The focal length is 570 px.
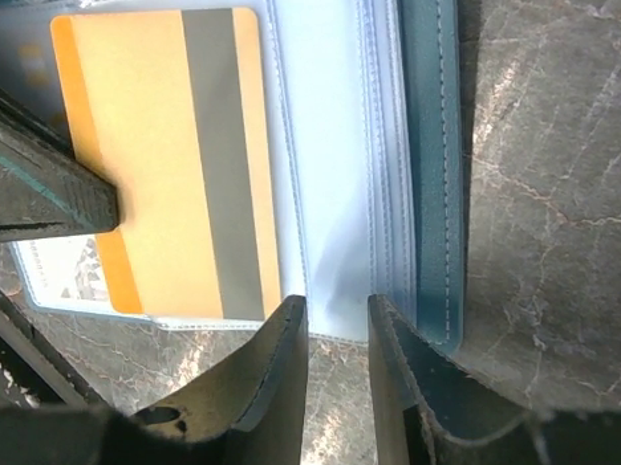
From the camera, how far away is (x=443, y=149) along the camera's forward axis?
0.137 meters

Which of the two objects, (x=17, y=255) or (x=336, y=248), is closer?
(x=336, y=248)

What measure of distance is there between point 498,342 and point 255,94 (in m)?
0.087

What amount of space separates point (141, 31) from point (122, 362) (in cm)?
13.5

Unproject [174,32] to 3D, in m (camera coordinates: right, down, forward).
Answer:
(-0.034, -0.050, 0.145)

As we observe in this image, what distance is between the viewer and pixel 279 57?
14.3 centimetres

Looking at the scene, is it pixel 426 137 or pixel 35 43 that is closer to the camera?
pixel 426 137

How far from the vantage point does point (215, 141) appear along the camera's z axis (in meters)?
0.152

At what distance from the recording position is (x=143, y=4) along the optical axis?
0.476ft

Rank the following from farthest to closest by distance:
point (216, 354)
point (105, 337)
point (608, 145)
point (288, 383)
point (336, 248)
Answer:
point (105, 337), point (216, 354), point (336, 248), point (608, 145), point (288, 383)

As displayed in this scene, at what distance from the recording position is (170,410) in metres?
0.077

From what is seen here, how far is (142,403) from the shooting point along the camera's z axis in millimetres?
225

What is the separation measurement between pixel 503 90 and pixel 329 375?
94 millimetres

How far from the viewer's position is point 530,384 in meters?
0.137

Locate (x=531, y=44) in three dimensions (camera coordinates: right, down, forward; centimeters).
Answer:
(5.0, -4.3, 12.8)

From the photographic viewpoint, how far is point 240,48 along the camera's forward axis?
5.65 inches

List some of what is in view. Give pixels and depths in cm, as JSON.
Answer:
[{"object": "whitish card", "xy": [65, 280], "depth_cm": 19.7}, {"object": "card holder", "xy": [427, 119], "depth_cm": 13.6}, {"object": "gold card", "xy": [142, 147], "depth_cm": 15.7}]

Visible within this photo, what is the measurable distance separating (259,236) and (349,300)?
30 millimetres
